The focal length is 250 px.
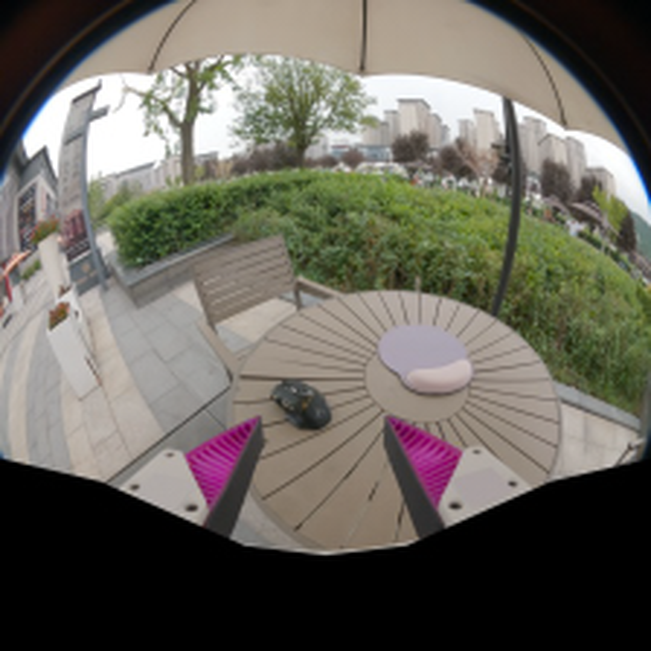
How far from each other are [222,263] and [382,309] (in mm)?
725

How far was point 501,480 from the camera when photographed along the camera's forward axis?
0.067 m

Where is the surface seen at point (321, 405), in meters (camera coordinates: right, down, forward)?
(-0.009, 0.146, 0.443)

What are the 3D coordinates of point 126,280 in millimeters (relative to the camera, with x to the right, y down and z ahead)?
(-2371, -524, 2281)

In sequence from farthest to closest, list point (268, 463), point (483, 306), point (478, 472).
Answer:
1. point (483, 306)
2. point (268, 463)
3. point (478, 472)

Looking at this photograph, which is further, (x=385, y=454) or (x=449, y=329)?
(x=449, y=329)

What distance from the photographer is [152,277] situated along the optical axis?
2426mm

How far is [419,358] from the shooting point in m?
0.575

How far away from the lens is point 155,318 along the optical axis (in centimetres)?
222.5

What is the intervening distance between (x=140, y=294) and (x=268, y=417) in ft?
9.330

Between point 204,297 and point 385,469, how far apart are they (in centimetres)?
96.2

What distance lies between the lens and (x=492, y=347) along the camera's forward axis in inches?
23.40

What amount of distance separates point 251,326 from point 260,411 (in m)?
1.720

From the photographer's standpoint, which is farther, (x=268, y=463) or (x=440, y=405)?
(x=440, y=405)

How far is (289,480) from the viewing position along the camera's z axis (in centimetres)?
34.5

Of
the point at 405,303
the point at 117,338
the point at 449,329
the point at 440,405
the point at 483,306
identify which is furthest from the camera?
the point at 117,338

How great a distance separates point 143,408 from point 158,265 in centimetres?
193.9

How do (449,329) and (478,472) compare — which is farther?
(449,329)

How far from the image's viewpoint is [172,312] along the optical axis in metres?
2.307

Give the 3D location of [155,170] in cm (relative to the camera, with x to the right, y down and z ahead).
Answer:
(-327.8, -297.1, 330.7)

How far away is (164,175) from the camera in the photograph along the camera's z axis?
3489 millimetres

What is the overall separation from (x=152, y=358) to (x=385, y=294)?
1.892m

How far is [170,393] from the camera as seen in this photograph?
4.764 feet
